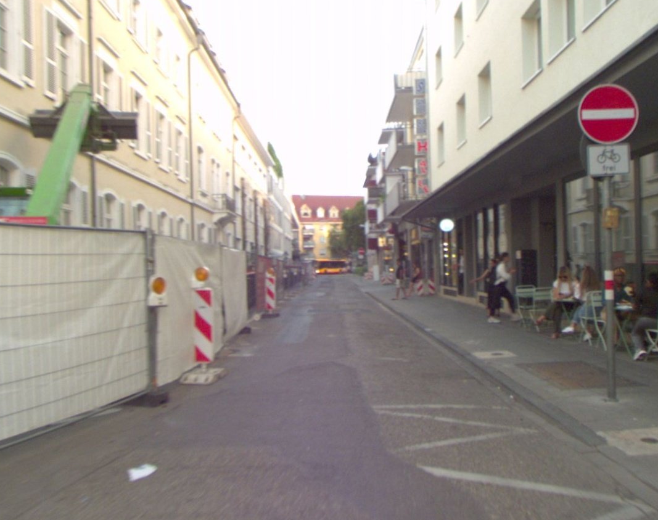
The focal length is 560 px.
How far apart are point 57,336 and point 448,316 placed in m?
13.2

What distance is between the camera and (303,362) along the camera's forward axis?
976cm

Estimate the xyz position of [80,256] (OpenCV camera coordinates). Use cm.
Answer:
(-240, -3, 524)

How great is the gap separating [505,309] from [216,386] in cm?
834

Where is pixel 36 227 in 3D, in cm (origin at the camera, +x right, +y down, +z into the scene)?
(-360, -40, 667)

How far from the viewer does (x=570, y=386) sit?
7.23 meters

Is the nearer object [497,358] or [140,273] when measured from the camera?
[140,273]

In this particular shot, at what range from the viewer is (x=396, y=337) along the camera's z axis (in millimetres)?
13173

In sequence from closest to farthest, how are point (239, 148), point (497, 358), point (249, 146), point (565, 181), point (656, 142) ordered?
1. point (656, 142)
2. point (497, 358)
3. point (565, 181)
4. point (239, 148)
5. point (249, 146)

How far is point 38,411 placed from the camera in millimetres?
4702

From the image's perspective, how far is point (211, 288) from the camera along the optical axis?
8930 millimetres

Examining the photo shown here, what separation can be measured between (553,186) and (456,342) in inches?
155

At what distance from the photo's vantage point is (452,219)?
2242cm

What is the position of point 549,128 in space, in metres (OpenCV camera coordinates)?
(3.26, -1.95, 8.65)

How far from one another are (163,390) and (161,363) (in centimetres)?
33

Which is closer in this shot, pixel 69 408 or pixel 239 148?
pixel 69 408

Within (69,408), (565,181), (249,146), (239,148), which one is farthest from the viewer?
(249,146)

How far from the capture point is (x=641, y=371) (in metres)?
7.74

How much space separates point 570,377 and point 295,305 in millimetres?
15858

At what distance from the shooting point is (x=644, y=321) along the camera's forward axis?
7794 millimetres

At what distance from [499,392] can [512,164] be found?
5577 mm

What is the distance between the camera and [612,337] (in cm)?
849
